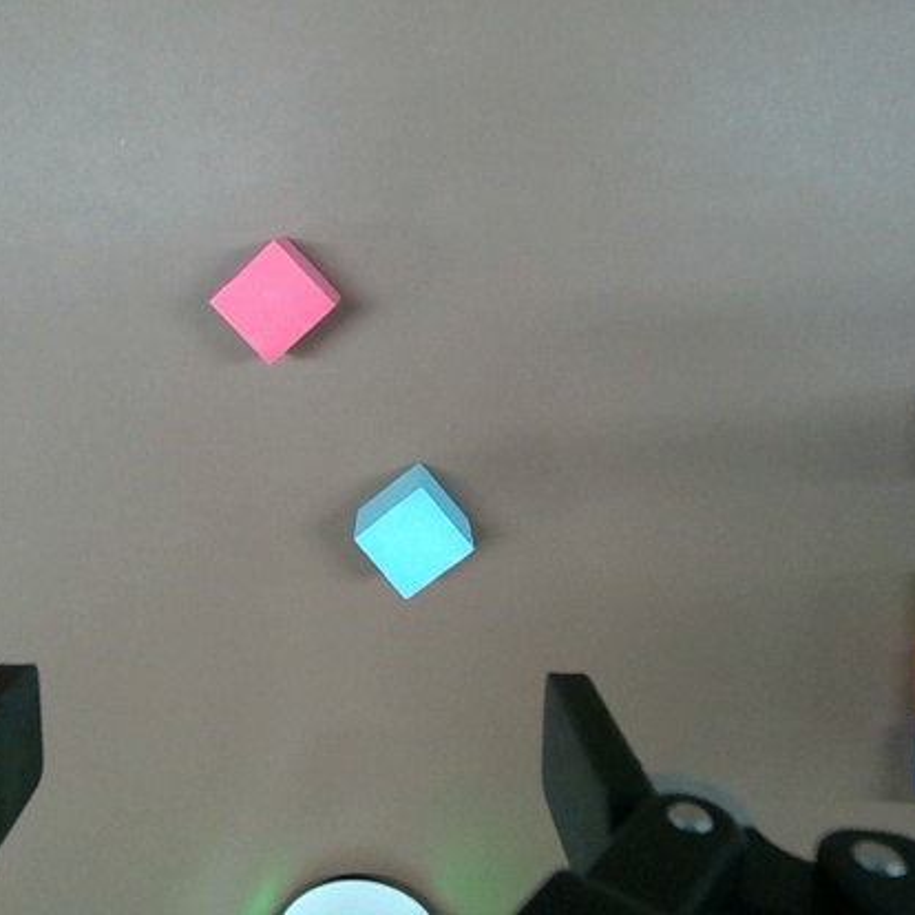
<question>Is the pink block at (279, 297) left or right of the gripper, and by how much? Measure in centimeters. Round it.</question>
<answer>For the pink block at (279, 297): 4 cm left.</answer>
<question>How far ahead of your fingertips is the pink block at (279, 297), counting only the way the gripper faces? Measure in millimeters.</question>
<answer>Looks like 411 mm.</answer>
